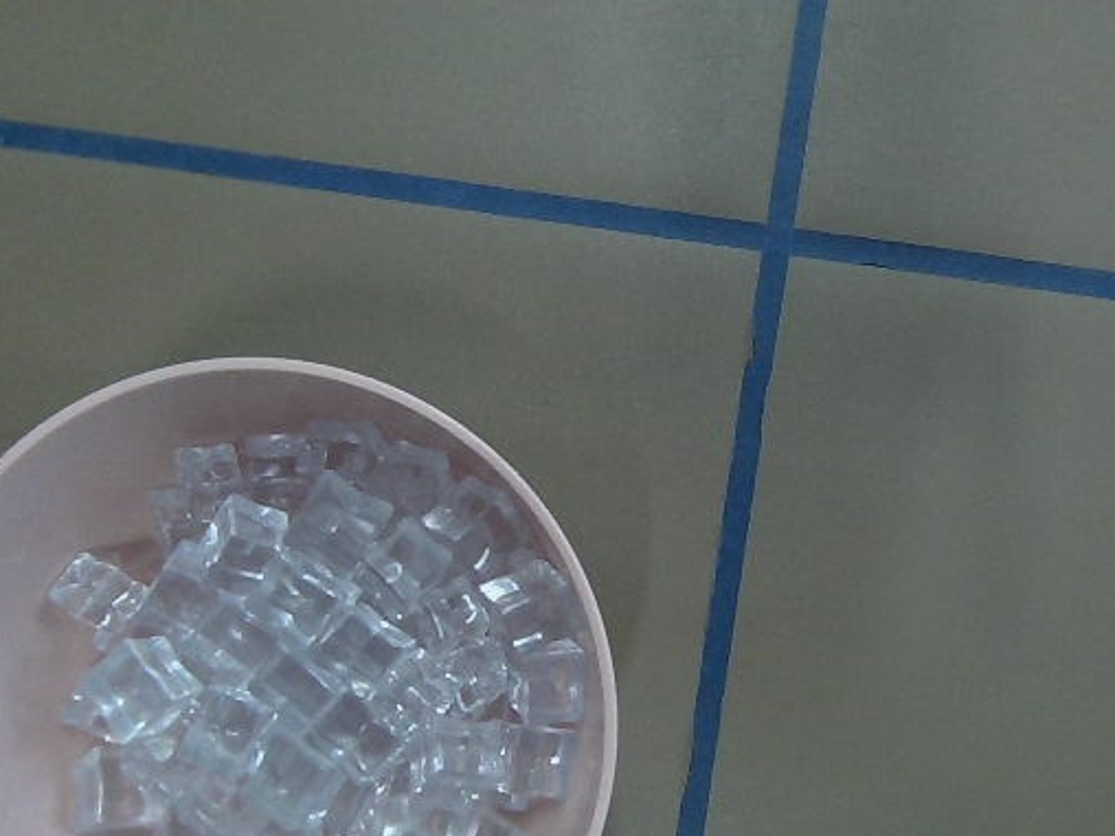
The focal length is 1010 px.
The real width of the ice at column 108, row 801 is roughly 0.9 inches.
